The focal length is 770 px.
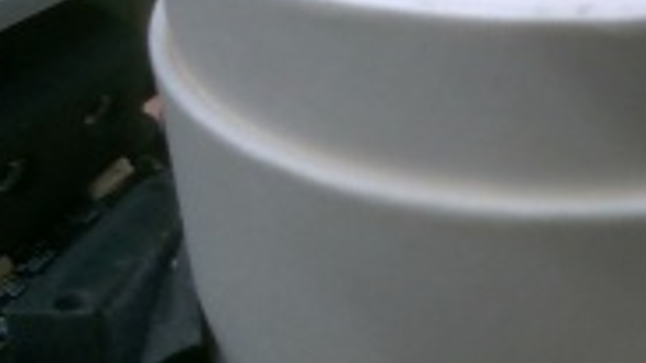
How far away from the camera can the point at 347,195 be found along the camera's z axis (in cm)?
4.9

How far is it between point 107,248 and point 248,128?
0.104ft

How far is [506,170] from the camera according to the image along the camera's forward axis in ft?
0.15

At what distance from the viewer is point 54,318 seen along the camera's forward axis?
0.226ft

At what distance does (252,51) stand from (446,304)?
0.067ft

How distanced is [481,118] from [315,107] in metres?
0.01

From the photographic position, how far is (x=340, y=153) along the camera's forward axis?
0.160 feet

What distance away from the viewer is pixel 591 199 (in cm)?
4.5

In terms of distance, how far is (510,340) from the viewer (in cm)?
5.0

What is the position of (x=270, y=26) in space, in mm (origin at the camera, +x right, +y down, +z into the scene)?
(-3, -9, 47)

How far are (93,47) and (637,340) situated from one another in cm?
10.0

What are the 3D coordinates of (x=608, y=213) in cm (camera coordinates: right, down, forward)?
(1.7, 0.2, 4.4)

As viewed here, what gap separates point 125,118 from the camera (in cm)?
13.3

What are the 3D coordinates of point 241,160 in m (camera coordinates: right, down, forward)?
(-0.005, -0.001, 0.053)

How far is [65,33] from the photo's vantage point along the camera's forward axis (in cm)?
12.7

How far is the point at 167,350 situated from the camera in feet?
0.24
